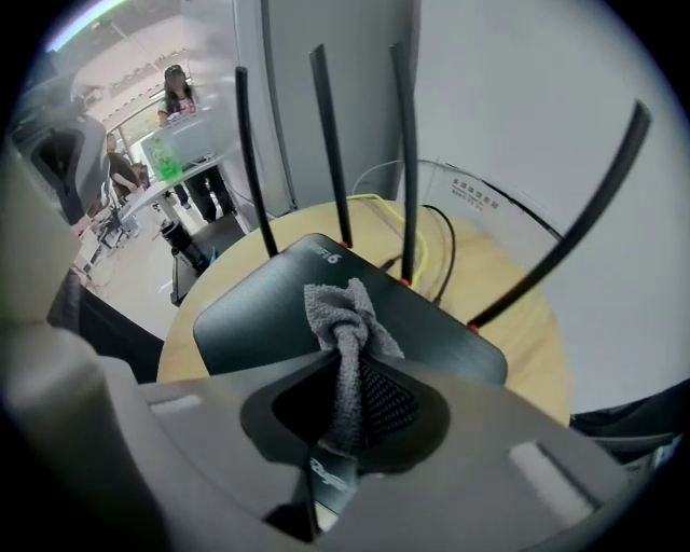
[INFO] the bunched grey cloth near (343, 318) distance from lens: 11 centimeters
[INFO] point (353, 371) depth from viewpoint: 9 centimeters
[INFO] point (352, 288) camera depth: 12 centimeters
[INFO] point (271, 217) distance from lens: 36 centimeters
